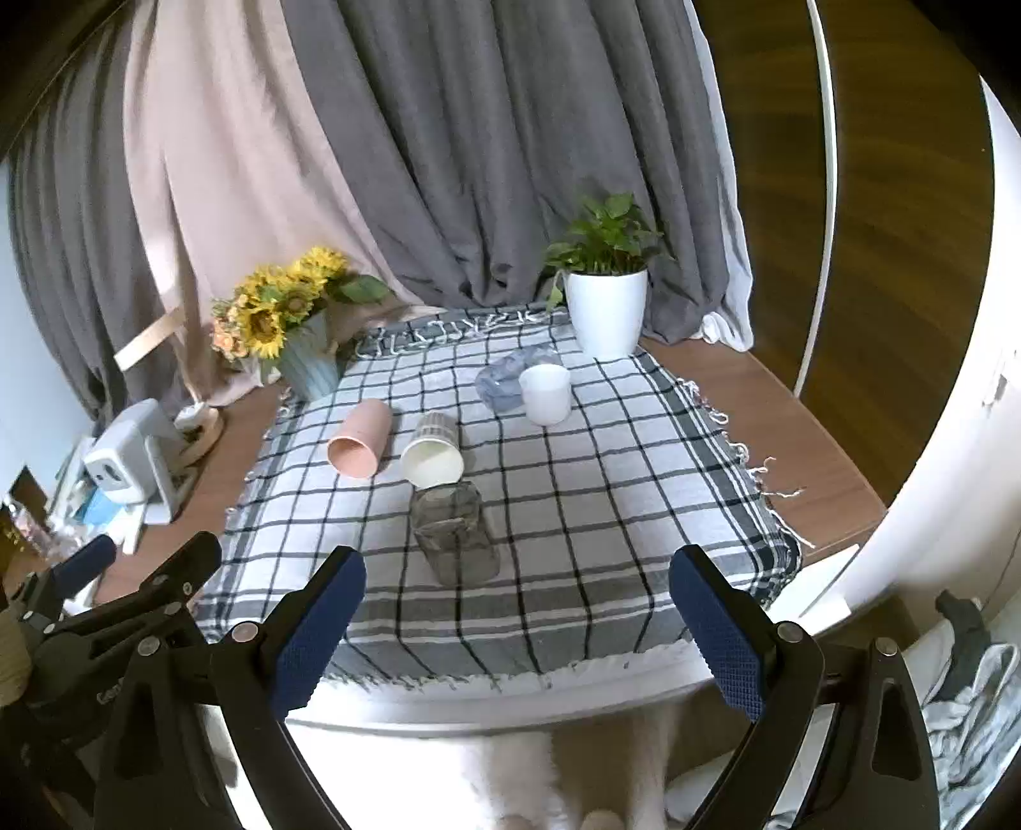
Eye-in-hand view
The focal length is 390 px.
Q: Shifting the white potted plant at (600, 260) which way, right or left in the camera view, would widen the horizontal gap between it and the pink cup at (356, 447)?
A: right
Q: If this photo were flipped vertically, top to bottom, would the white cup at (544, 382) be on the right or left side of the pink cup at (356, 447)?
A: right
